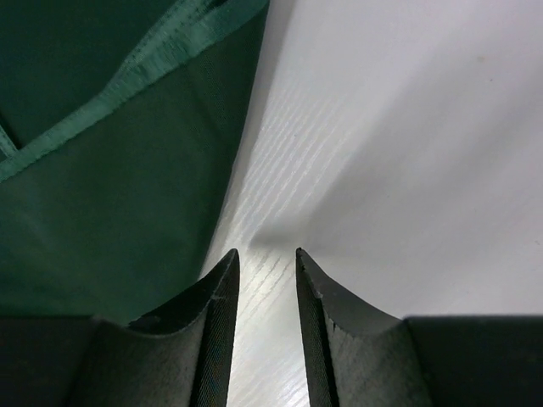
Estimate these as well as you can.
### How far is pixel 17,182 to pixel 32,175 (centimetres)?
approximately 1.1 centimetres

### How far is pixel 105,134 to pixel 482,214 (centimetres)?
approximately 16.6 centimetres

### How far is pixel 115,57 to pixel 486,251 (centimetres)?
approximately 17.7 centimetres

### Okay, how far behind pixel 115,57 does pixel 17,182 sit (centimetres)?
approximately 2.7 centimetres

